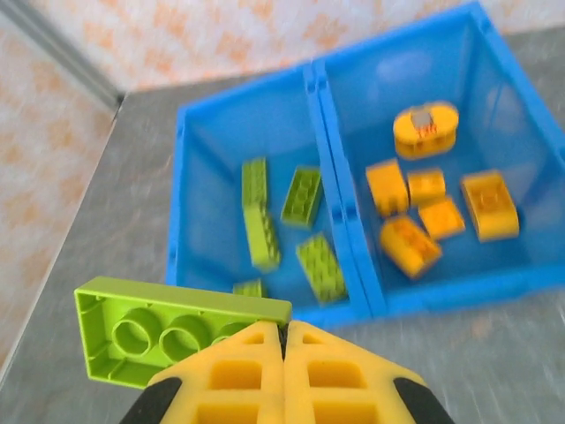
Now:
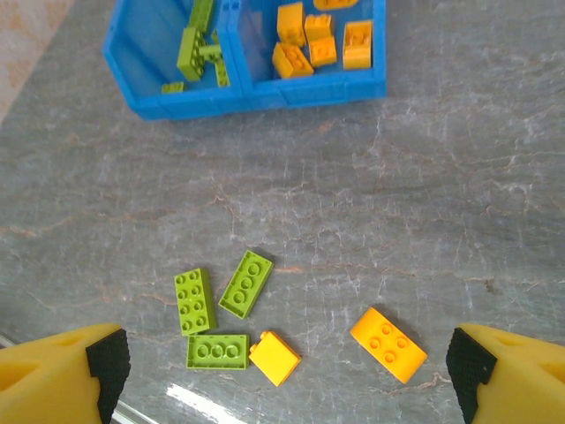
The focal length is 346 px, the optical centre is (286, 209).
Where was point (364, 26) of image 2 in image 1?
[493, 181]
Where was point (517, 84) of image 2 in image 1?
out of view
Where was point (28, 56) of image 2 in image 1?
[44, 244]
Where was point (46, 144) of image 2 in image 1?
[81, 378]
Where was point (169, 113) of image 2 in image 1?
hidden
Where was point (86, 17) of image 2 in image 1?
[109, 194]
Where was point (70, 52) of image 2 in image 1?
[96, 242]
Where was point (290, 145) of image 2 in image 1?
[439, 360]
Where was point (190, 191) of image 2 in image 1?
out of view
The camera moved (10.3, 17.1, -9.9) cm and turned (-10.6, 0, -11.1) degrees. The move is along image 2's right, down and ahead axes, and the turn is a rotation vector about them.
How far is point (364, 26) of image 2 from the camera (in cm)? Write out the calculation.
In image 1: (493, 181)
Lens distortion: small
Corrected for the turn = (493, 181) rotated by (10.6, 0, 11.1) degrees = (505, 157)
Shift in x = 505 - 364 = 141 px
Pixels from centre = 505 - 286 = 219 px
Depth = (focal length · move right - pixels from centre · move ahead) / shift = (346 · 10.3 - 219 · (-9.9)) / 141 = (3563.8 - (-2168.1)) / 141 = 5731.9 / 141 = 40.7 cm
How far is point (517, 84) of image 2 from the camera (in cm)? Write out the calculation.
In image 1: out of view, so can't triangulate
Depth by eye ≈ 36.1 cm
